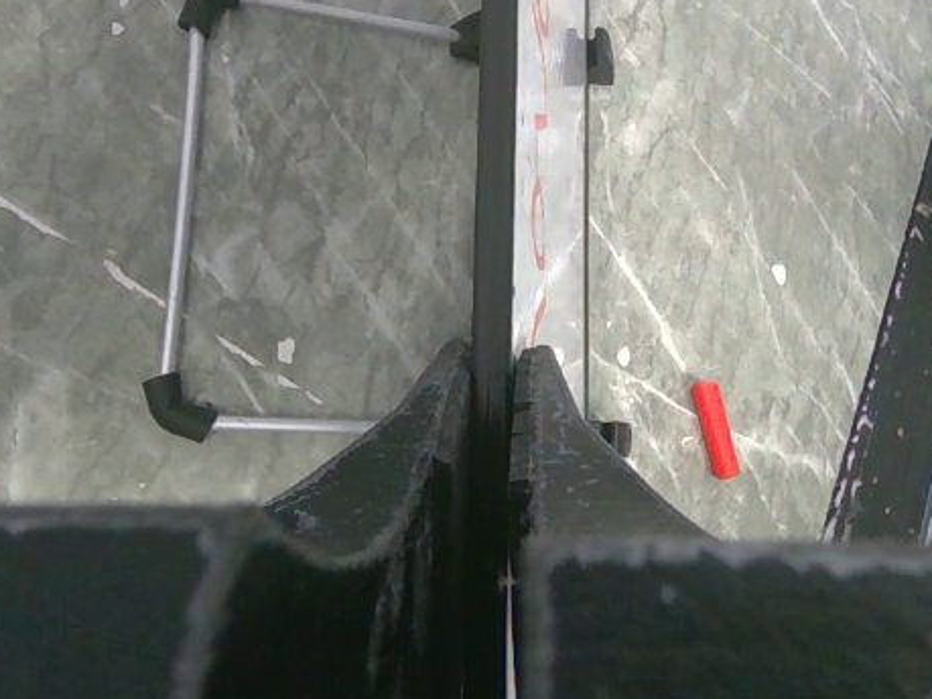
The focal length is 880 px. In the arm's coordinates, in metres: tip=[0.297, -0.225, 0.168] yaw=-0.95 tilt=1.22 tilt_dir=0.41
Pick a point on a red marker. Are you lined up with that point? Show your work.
Red marker: pixel (709, 405)
Going straight down, the gripper lands at: (266, 429)
Gap right in the picture ≈ 0.184 m
Gap up in the picture ≈ 0.021 m
Picture right, in the arm's axes = (cos(yaw), sin(yaw)) = (cos(-0.95), sin(-0.95)) = (0.582, -0.813)
Picture up, in the arm's axes = (-sin(yaw), cos(yaw)) = (0.813, 0.582)
Move = gap right * picture right + gap up * picture up = 0.184 * (0.582, -0.813) + 0.021 * (0.813, 0.582) = (0.124, -0.137) m
Target = tip + move = (0.297, -0.225) + (0.124, -0.137) = (0.421, -0.362) m
Length of the move = sqrt(0.124^2 + (-0.137)^2) = 0.185 m
Lined up (within 0.02 m)? 0.185 >= 0.02, so no
